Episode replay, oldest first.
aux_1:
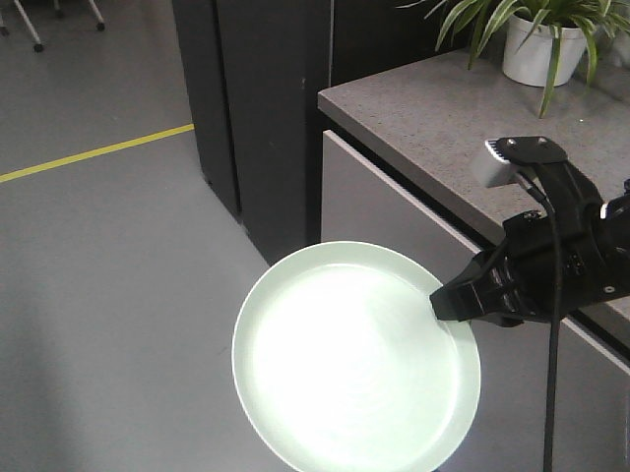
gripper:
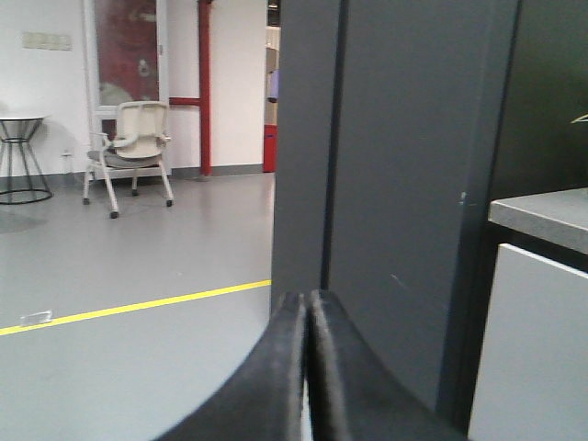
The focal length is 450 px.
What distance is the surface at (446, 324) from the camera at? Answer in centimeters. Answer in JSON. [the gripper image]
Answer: {"value_cm": 101.0}
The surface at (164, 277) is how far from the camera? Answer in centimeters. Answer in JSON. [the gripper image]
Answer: {"value_cm": 248.6}
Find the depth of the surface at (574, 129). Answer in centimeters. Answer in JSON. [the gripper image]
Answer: {"value_cm": 104.5}
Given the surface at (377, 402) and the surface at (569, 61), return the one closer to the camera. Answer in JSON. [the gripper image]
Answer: {"value": "surface at (377, 402)"}
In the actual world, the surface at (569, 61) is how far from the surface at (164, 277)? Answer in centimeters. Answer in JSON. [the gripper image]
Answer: {"value_cm": 209.1}
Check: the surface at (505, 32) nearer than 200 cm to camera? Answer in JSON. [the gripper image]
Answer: {"value": true}
